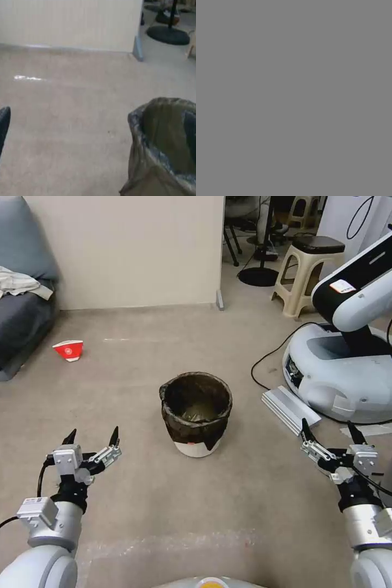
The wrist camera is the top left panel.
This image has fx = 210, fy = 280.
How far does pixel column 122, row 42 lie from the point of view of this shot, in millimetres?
About 1556 mm.
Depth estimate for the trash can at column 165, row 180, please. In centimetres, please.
Somewhere near 35.4 cm.
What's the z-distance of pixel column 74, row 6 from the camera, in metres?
Maybe 1.411 m.
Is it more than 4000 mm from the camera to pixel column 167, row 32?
no
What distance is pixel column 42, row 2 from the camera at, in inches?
The depth is 53.6 in.
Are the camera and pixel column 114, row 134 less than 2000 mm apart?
yes
